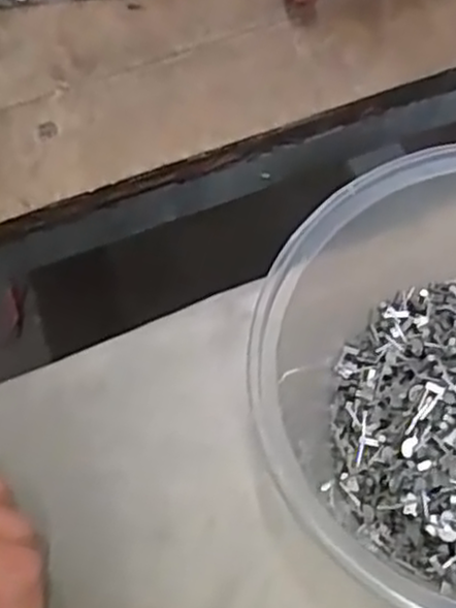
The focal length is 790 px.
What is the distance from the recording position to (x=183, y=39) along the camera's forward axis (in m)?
0.328

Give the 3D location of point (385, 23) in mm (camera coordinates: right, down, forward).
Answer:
(65, -115, 318)

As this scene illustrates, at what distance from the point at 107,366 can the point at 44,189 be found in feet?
0.228

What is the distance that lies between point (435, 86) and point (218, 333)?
13.2 centimetres

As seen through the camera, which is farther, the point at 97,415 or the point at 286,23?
the point at 286,23

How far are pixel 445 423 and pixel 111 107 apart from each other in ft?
0.588

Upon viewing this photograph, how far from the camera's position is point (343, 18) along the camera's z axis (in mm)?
326

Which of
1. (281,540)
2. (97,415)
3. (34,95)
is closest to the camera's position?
(281,540)

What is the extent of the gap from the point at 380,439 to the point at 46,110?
18.3 centimetres

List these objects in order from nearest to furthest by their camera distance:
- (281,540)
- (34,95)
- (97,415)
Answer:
(281,540)
(97,415)
(34,95)

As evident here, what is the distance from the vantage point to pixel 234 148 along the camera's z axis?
0.303 m

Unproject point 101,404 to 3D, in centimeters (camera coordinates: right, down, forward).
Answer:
(-4.4, 3.6, 28.8)

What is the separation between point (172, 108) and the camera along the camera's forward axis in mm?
312

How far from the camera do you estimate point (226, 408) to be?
278mm

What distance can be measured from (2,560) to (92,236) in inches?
6.20

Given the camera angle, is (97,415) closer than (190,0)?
Yes

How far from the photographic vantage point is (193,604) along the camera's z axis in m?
0.250

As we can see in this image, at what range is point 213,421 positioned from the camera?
277mm

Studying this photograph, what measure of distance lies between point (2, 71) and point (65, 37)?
0.029m

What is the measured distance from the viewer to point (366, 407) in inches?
10.06

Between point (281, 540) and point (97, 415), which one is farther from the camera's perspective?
point (97, 415)

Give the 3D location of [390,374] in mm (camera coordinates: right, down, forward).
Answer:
(53, 23, 255)

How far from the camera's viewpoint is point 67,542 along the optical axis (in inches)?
10.32
